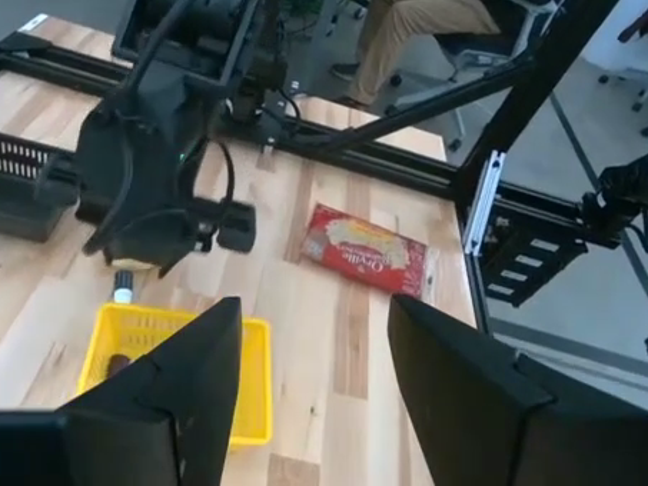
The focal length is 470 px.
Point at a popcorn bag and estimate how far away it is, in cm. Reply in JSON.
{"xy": [376, 256], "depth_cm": 59.4}
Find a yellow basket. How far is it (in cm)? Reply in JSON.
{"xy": [135, 328], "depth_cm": 43.2}
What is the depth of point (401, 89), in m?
2.740
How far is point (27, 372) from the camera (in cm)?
41.0
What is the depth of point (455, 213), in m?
0.726
